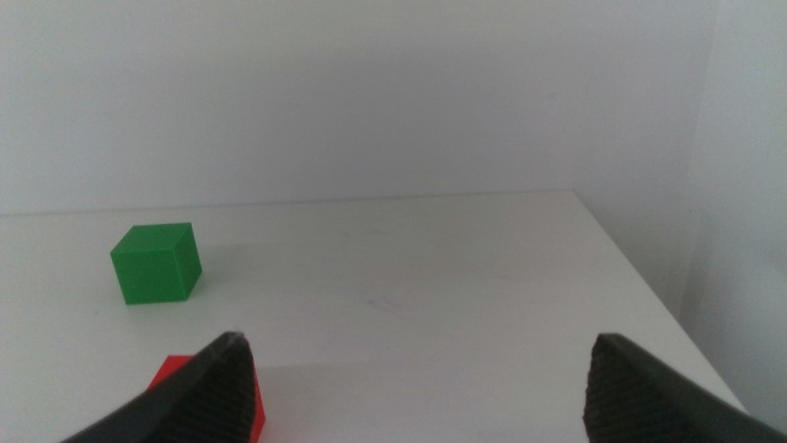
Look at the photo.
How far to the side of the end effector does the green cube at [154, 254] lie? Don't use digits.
left by eight inches
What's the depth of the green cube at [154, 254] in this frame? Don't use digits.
eighteen inches
